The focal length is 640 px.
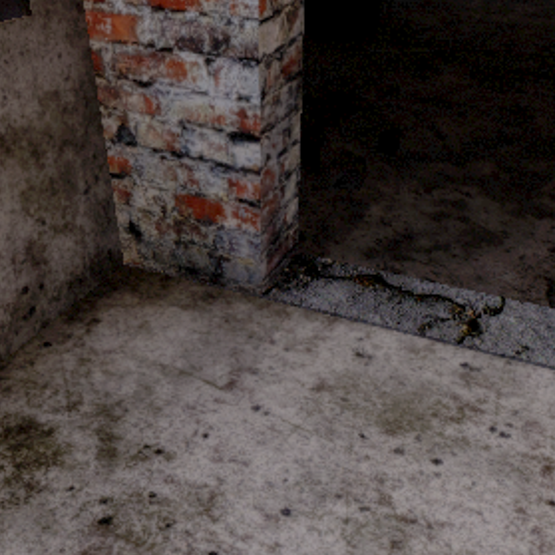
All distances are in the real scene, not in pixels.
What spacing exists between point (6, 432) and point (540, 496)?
1.23 meters

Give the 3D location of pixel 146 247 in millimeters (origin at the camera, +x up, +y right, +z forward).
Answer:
(90, -426, 2106)

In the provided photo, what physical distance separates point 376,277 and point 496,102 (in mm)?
2189

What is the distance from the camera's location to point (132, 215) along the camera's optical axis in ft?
6.77

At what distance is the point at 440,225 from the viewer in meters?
2.42

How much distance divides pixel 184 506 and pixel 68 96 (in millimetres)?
1136

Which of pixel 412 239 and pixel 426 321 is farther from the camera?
pixel 412 239

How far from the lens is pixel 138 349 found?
1.79 metres

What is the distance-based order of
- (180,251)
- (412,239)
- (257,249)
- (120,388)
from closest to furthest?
(120,388) → (257,249) → (180,251) → (412,239)

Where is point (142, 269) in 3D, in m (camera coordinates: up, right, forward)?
(0.02, -0.45, 2.16)

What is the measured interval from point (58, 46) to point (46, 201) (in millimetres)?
402

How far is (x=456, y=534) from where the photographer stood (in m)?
1.26

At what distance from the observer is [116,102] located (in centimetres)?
188

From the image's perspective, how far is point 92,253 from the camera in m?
2.01

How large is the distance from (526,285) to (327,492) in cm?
109

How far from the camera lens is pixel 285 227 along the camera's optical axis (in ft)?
6.80

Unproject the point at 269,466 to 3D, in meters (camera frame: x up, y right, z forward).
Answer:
(-0.43, -0.02, 1.42)

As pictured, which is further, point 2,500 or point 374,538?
point 2,500

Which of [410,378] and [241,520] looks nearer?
[241,520]

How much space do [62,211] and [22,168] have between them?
0.66ft

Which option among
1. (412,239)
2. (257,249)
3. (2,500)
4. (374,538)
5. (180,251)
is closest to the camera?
(374,538)

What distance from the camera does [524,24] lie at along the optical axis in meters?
5.78

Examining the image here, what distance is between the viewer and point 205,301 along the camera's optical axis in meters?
1.99
